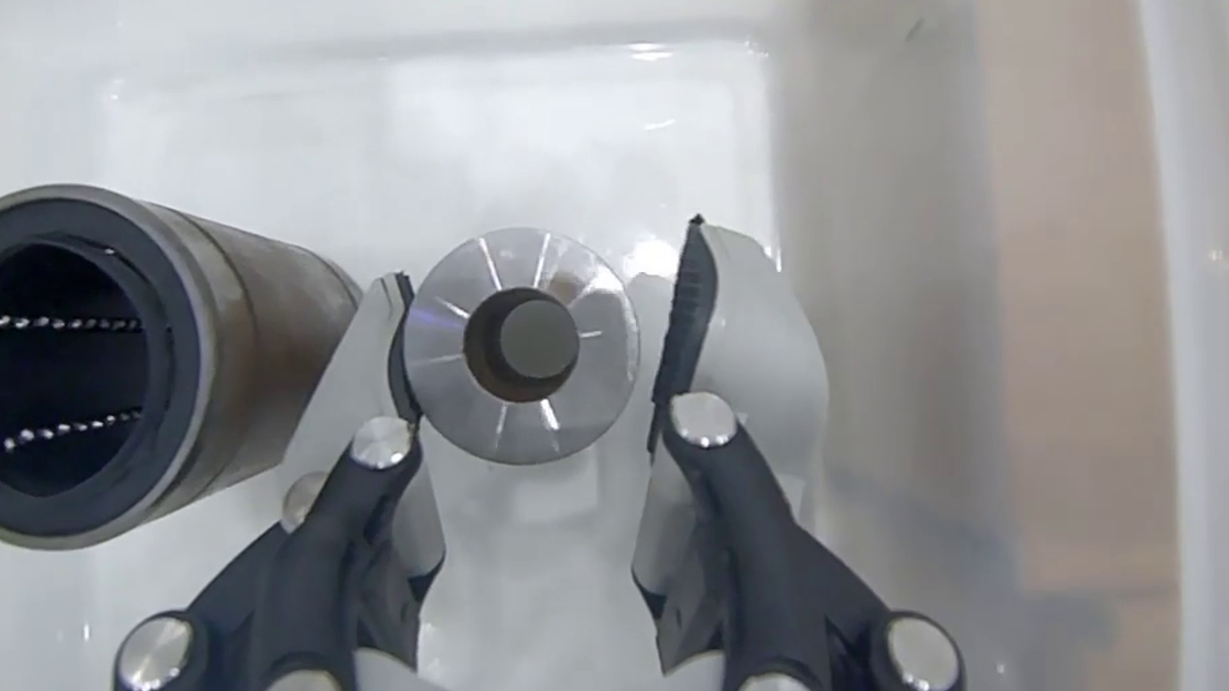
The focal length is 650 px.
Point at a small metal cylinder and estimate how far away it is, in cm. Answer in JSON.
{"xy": [99, 361], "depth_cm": 11.7}
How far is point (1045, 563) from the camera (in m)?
0.071
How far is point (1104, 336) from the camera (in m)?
0.063
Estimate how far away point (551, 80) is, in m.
0.159
